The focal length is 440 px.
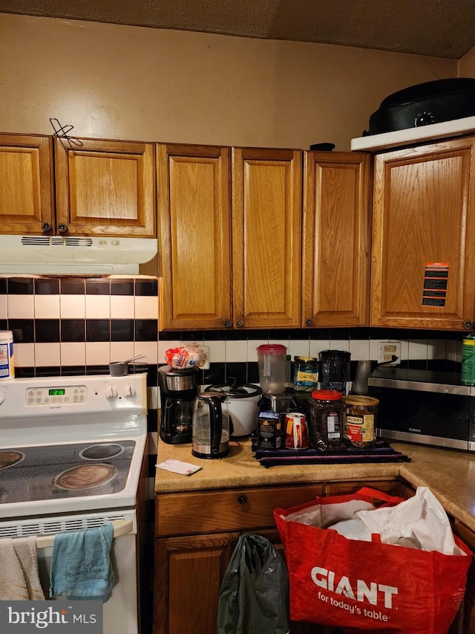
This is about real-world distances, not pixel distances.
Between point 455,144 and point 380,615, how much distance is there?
66.8 inches

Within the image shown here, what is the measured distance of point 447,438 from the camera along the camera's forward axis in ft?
5.90

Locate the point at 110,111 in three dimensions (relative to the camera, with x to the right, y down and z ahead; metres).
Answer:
(-0.60, -0.97, 2.06)

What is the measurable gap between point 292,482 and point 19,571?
0.92 meters

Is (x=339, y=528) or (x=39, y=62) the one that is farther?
(x=39, y=62)

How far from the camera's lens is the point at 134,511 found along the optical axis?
1.42 metres

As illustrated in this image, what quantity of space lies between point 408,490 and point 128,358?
4.40 ft

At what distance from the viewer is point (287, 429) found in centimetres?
181

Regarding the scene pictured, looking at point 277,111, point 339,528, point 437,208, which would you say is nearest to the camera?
point 339,528

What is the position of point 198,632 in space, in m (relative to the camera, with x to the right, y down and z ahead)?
(-0.14, 1.12, 1.57)

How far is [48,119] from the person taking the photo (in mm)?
2012

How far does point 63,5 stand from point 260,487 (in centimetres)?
216

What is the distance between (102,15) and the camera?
1.98 m

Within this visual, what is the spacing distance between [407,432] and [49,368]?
64.6 inches

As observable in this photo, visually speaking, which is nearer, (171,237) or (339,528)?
(339,528)

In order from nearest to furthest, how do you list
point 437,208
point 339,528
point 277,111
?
point 339,528 < point 437,208 < point 277,111

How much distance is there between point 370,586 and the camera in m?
1.28

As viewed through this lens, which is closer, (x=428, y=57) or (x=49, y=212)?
(x=49, y=212)

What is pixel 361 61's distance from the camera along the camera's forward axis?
224 centimetres

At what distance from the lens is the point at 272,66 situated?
7.12 ft

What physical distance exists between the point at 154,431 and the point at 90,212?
3.59ft

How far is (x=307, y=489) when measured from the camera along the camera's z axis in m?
1.63

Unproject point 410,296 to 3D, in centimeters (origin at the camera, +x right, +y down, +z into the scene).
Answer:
(75, -9, 190)
